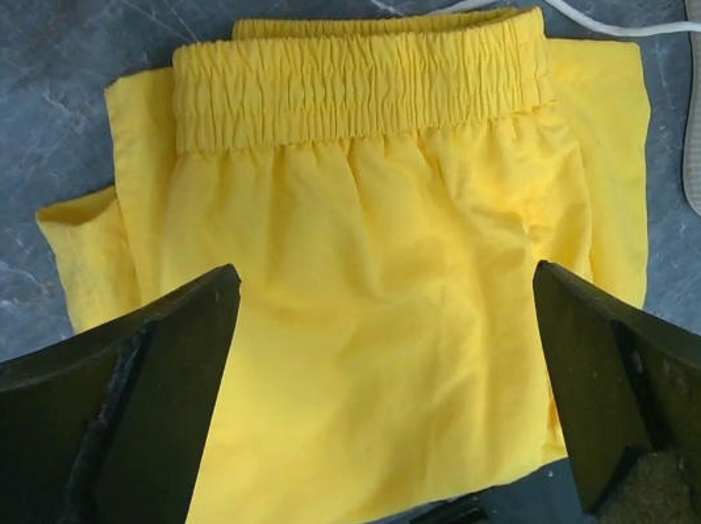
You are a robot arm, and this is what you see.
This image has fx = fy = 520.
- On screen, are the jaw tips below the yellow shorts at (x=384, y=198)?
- Yes.
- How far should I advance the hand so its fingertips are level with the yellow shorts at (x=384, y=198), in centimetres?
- 9.5 centimetres.
